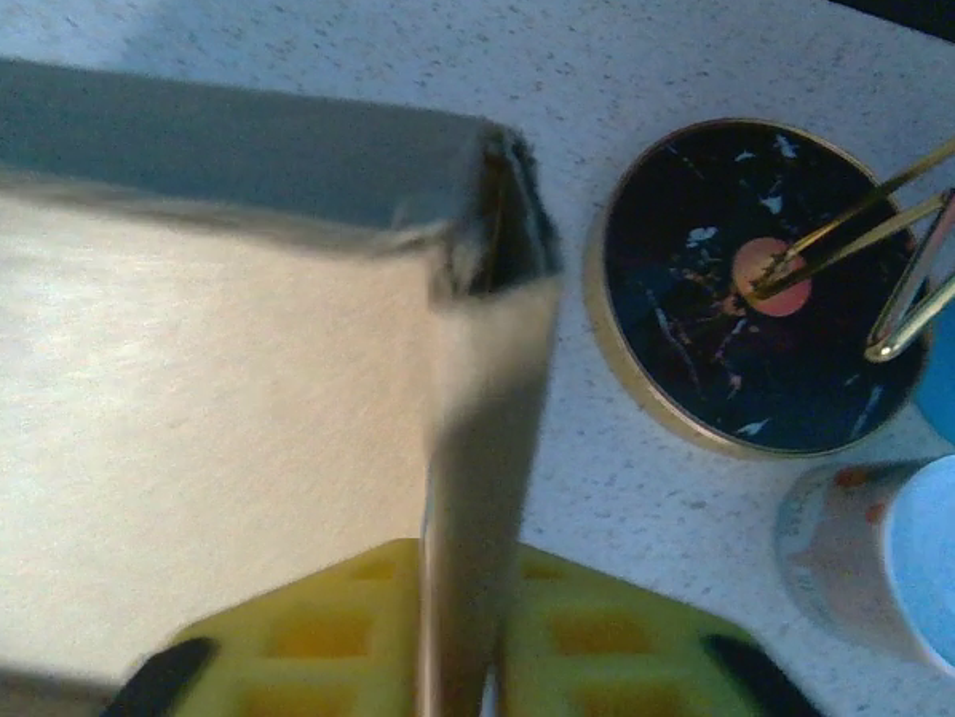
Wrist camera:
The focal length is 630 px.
Which way should the round disc slide to get farther from the centre of the photo, right or left?
A) right B) left
A
If the camera panned right, would the round disc's distance from the centre of the view grow?
A) yes B) no
B
Stitching this image onto the left end of a panorama, would the cup sit nearer the stitch line than the far edge?
A) no B) yes
B
